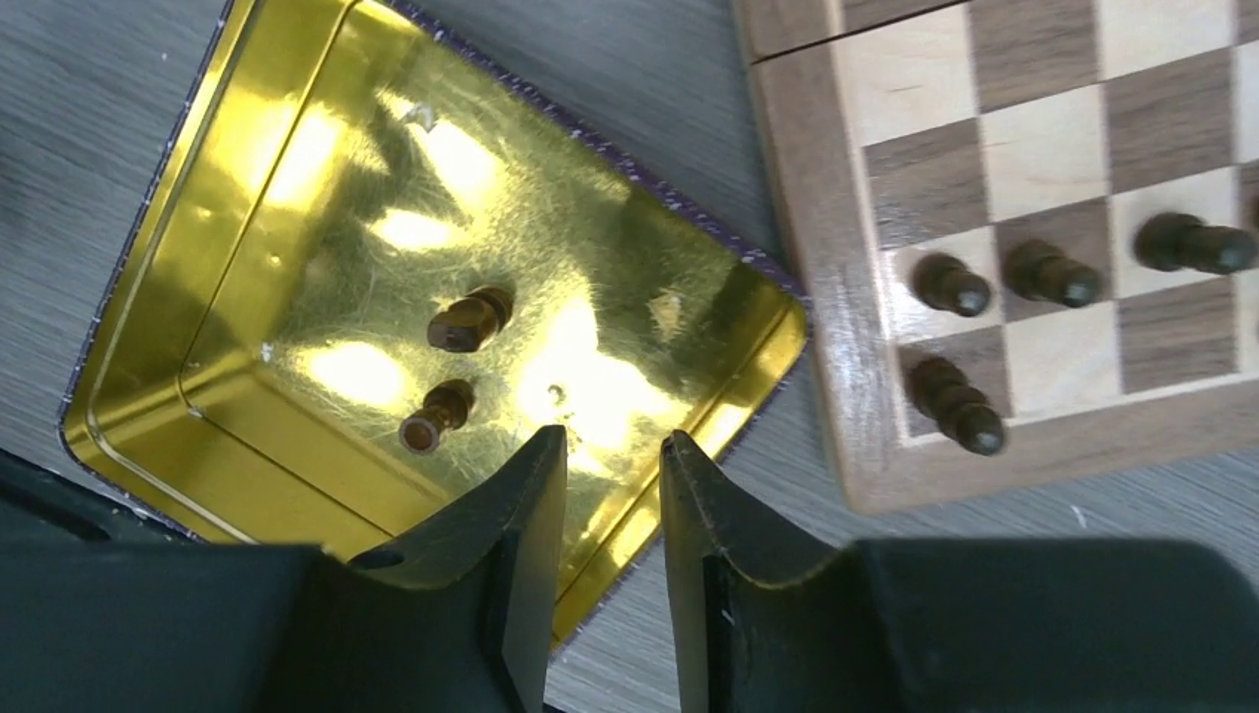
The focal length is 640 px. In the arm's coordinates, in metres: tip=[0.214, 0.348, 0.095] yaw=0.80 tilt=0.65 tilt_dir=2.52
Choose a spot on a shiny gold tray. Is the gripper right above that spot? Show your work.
Shiny gold tray: pixel (377, 184)
Going straight down, the gripper lands at: (636, 367)
Error right in the image ~ -0.085 m
Error up in the image ~ 0.061 m
Image right, in the arm's axes = (cos(yaw), sin(yaw)) = (cos(0.80), sin(0.80)) = (0.697, 0.717)
Image up, in the arm's axes = (-sin(yaw), cos(yaw)) = (-0.717, 0.697)
Move = error right * image right + error up * image up = -0.085 * (0.697, 0.717) + 0.061 * (-0.717, 0.697) = (-0.103, -0.018) m
New position = tip + move = (0.214, 0.348) + (-0.103, -0.018) = (0.111, 0.330) m
Length of the move = sqrt((-0.103)**2 + (-0.018)**2) = 0.105 m
Lined up (within 0.02 m)? 0.105 >= 0.02, so no
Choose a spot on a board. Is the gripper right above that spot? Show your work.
Board: pixel (985, 125)
Going straight down, the gripper lands at: (636, 367)
Error right in the image ~ 0.097 m
Error up in the image ~ 0.074 m
Image right, in the arm's axes = (cos(yaw), sin(yaw)) = (cos(0.80), sin(0.80)) = (0.697, 0.717)
Image up, in the arm's axes = (-sin(yaw), cos(yaw)) = (-0.717, 0.697)
Move = error right * image right + error up * image up = 0.097 * (0.697, 0.717) + 0.074 * (-0.717, 0.697) = (0.015, 0.121) m
New position = tip + move = (0.214, 0.348) + (0.015, 0.121) = (0.229, 0.469) m
Length of the move = sqrt(0.015**2 + 0.121**2) = 0.122 m
Lined up (within 0.02 m)? 0.122 >= 0.02, so no
